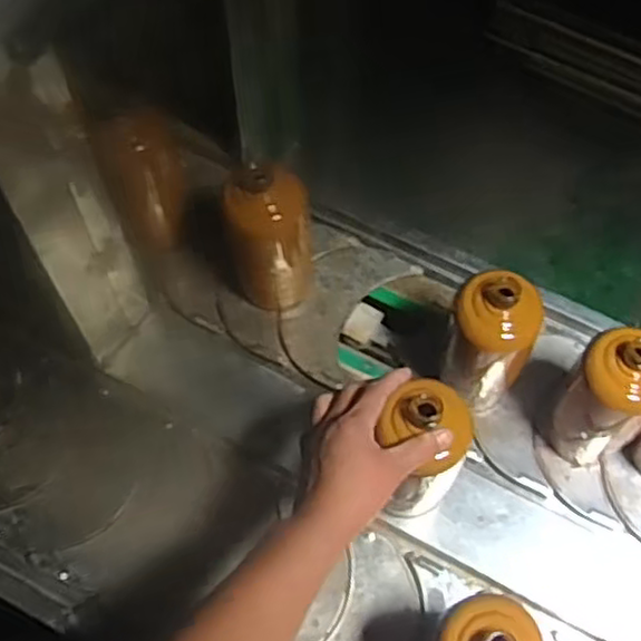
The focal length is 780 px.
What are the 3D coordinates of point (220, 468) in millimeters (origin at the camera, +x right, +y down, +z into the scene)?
(-97, 146, 769)

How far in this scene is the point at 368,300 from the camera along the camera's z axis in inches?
34.31

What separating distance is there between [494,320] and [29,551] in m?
0.477

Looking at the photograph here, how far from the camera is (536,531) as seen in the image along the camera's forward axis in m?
0.734

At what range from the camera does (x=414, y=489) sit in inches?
27.51

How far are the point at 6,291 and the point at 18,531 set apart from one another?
27.1cm

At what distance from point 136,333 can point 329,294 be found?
207mm

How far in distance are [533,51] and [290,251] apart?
1265 mm

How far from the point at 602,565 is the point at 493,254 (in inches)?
47.62

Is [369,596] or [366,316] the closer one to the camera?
[369,596]

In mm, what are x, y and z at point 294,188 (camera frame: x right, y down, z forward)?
(-23, -124, 740)

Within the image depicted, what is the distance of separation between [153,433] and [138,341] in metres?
0.098

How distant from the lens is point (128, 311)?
810 mm

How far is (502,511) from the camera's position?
2.427 feet

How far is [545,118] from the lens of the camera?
1.811 meters

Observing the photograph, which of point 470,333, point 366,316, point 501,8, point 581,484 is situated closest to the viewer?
point 470,333

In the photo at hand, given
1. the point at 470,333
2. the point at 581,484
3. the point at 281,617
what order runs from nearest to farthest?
the point at 281,617
the point at 470,333
the point at 581,484

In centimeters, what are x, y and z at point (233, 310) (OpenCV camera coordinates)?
(-9.4, -1.1, 86.8)

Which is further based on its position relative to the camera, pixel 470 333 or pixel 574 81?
pixel 574 81

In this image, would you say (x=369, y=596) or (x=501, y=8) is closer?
(x=369, y=596)

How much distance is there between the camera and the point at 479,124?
1.849m

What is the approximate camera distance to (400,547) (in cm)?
73.3

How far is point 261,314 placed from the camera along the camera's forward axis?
0.860 metres
